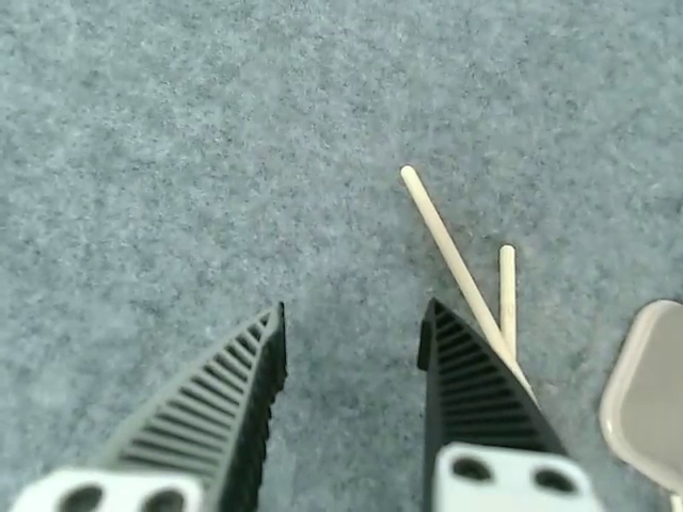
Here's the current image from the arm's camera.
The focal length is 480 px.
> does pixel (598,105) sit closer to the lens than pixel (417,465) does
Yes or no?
no
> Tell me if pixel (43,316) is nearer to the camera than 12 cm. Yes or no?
no
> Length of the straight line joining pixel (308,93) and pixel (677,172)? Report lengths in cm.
17.8 cm
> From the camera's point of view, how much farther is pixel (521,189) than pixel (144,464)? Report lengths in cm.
It's 13.2 cm deeper.
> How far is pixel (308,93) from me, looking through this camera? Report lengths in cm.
That's 20.3 cm.
